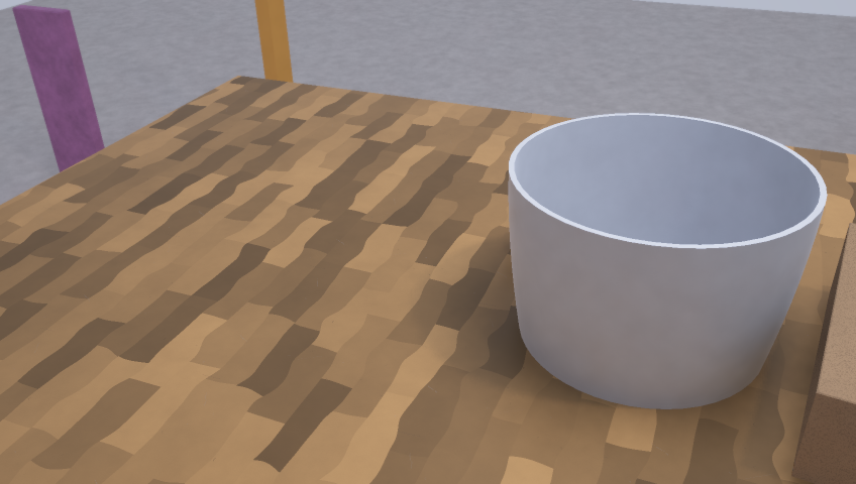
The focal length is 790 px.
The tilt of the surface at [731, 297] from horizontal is 86°.
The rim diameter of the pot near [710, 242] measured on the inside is 236 mm.
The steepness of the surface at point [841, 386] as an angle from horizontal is 0°.
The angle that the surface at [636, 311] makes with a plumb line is 4°.
